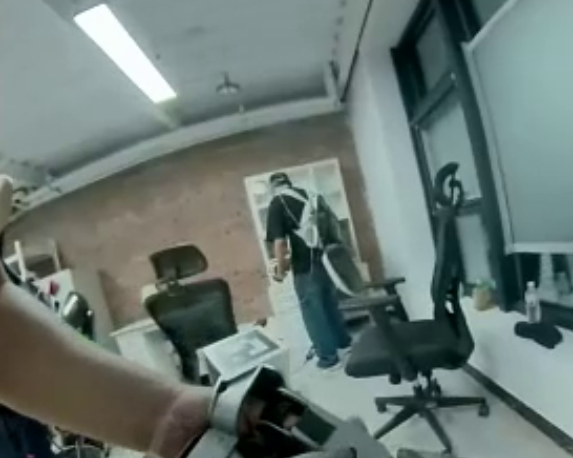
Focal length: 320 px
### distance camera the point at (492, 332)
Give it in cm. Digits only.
128.8

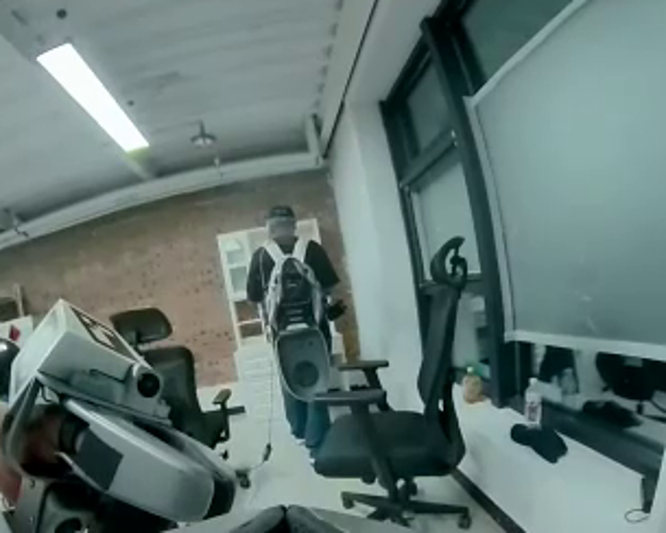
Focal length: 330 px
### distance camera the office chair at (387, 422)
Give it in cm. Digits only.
127.3

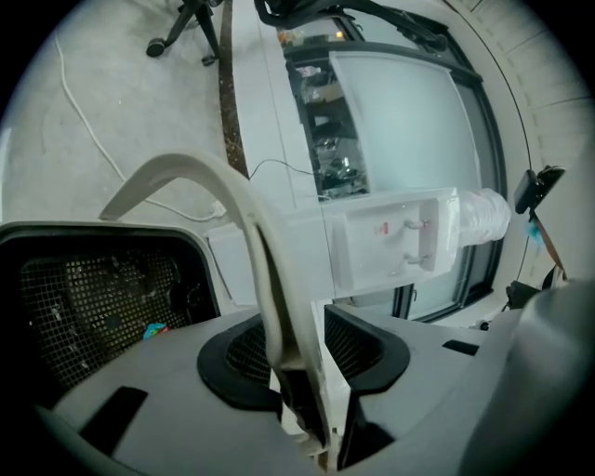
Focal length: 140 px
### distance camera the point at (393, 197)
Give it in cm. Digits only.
32.4

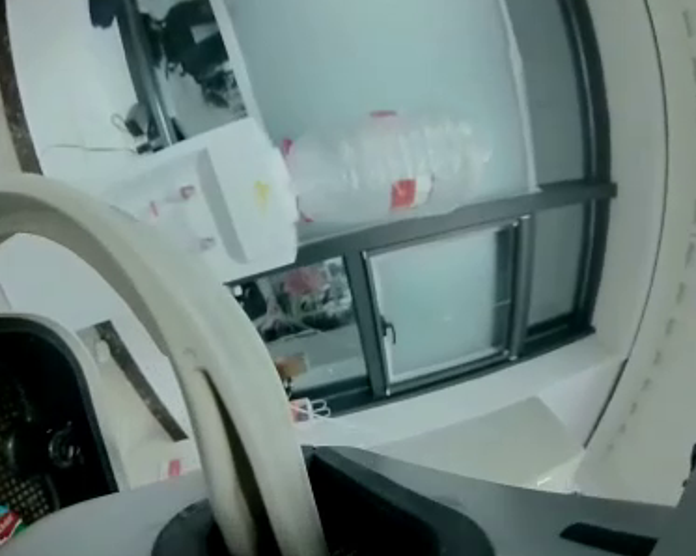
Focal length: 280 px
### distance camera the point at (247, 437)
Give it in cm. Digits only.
5.7

